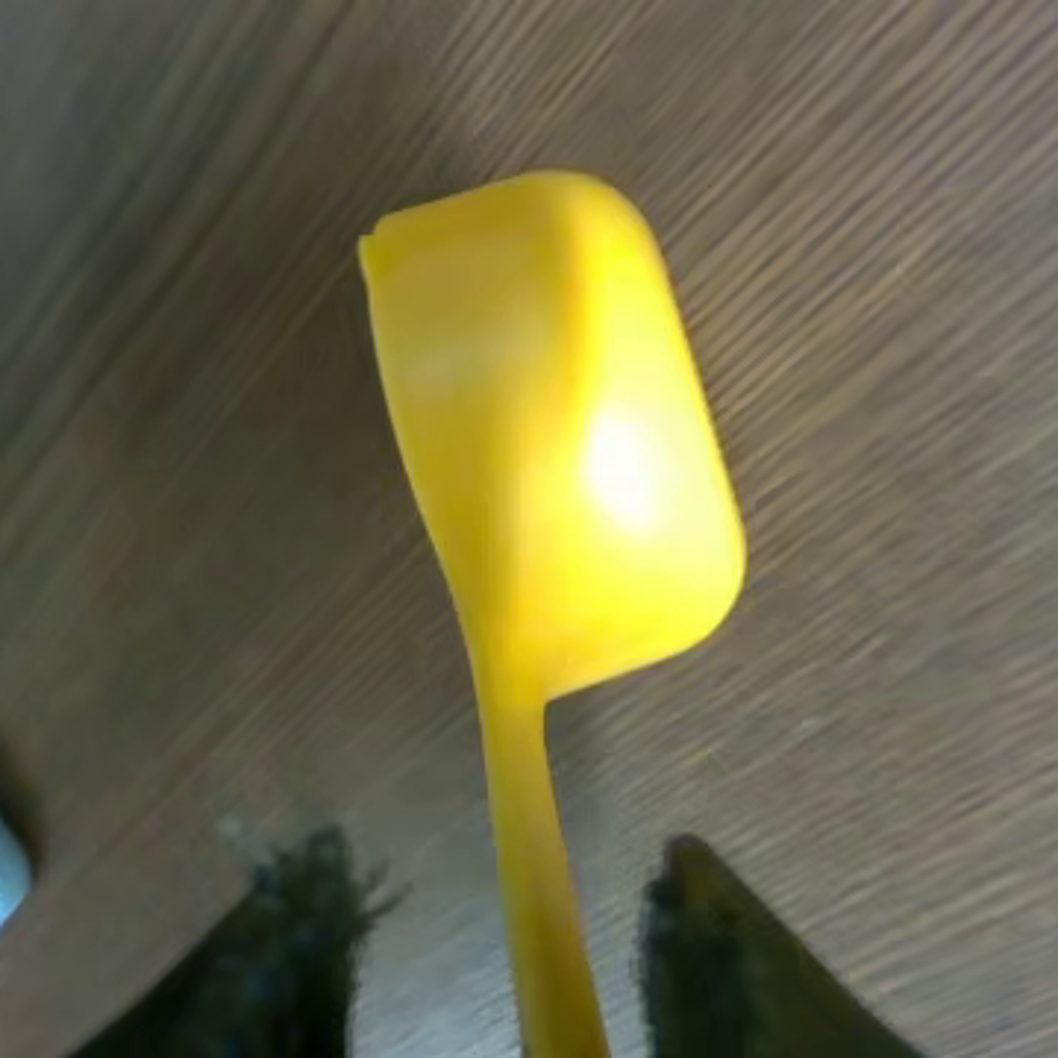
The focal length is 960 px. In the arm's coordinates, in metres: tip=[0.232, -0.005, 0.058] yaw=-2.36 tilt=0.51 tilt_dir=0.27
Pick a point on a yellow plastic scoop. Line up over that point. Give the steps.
Yellow plastic scoop: pixel (556, 439)
Going straight down, the gripper lands at: (701, 668)
Offset right in the image ≈ -0.010 m
Offset up in the image ≈ 0.040 m
Image right, in the arm's axes = (cos(yaw), sin(yaw)) = (cos(-2.36), sin(-2.36)) = (-0.710, -0.704)
Image up, in the arm's axes = (-sin(yaw), cos(yaw)) = (0.704, -0.710)
Move = offset right × image right + offset up × image up = -0.010 × (-0.710, -0.704) + 0.040 × (0.704, -0.710) = (0.035, -0.021) m
Goal = tip + move = (0.232, -0.005) + (0.035, -0.021) = (0.267, -0.026) m
Distance to move = √(0.035² + (-0.021)²) = 0.041 m
Lined up already (within 0.02 m)? 0.041 ≥ 0.02, so no
